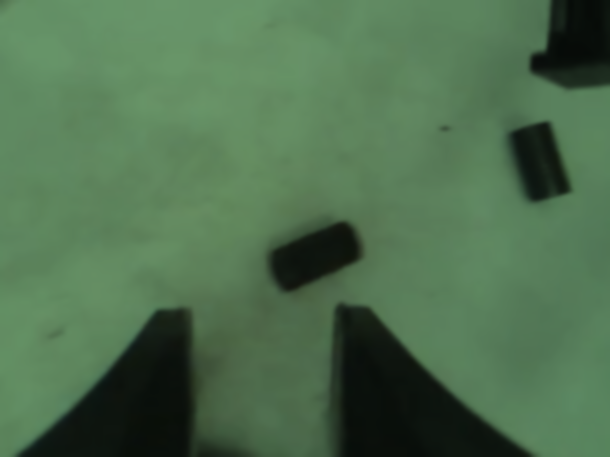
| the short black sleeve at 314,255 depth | 27.3 cm |
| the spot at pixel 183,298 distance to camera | 26.8 cm |
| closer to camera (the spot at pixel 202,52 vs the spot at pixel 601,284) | The spot at pixel 202,52 |
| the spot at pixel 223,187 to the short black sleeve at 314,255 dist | 4.7 cm |
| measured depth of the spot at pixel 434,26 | 32.5 cm |
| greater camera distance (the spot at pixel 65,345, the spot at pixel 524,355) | The spot at pixel 524,355 |
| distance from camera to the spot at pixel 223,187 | 27.9 cm |
